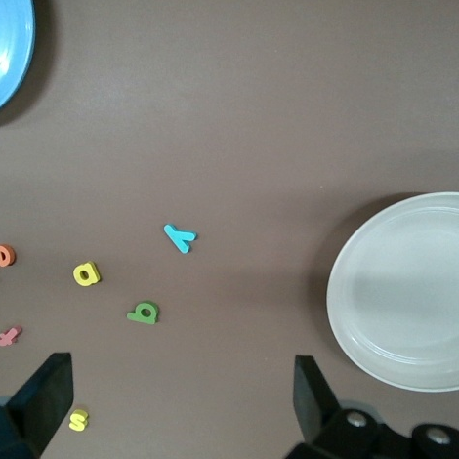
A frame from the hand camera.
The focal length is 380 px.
Q: Left/right offset of the round cream-beige plate seen at (431, 291) with respect to the end effector, in millimetres? Digits only. Positive means right.
A: 227
Q: Along the line the hand is pointing, how far ahead of the fingertips does the round cream-beige plate seen at (431, 291) lie, in millimetres? Digits only.
A: 198
